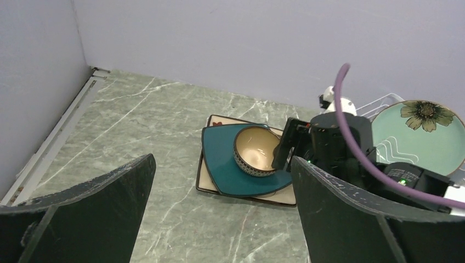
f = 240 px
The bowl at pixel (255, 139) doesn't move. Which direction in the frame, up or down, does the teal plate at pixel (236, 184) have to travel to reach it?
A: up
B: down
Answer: A
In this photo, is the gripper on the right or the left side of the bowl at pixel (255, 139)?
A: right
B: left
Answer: B
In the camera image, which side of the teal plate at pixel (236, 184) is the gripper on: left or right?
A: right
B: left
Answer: B
